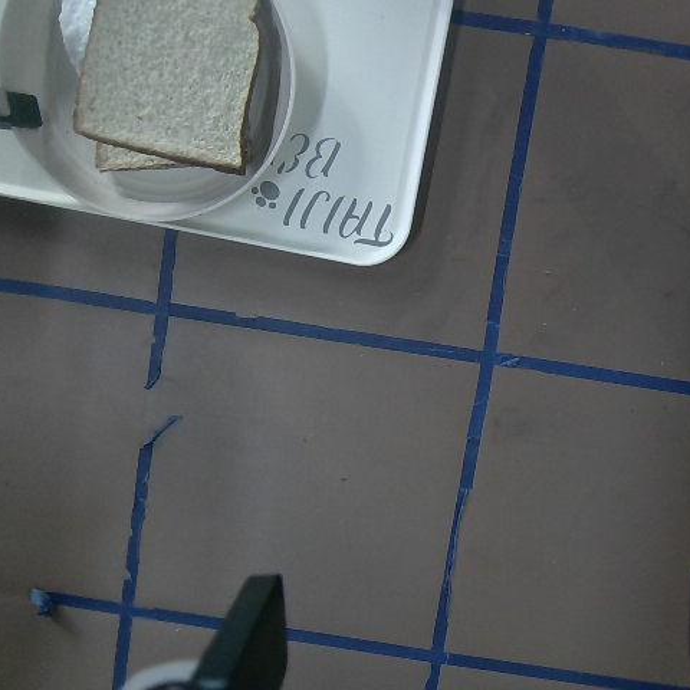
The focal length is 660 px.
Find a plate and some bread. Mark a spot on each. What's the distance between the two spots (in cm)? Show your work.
Plate: pixel (180, 193), depth ~ 48.4 cm
Bread: pixel (164, 92), depth ~ 43.5 cm
Gap in the image plane ~ 5.6 cm
Depth gap = 48.4 - 43.5 = 4.9 cm
Straight-line distance = sqrt(gap in the image plane**2 + depth gap**2) = sqrt(5.6**2 + 4.9**2) = 7.4 cm
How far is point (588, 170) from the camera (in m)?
0.483
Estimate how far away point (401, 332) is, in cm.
49.5
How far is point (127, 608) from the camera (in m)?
0.517
